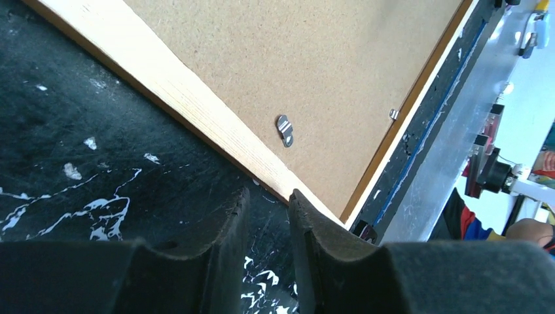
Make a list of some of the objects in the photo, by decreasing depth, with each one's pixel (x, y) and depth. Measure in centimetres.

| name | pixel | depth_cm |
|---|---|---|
| small metal clip | [285, 127] | 16.4 |
| wooden picture frame | [110, 31] | 8.7 |

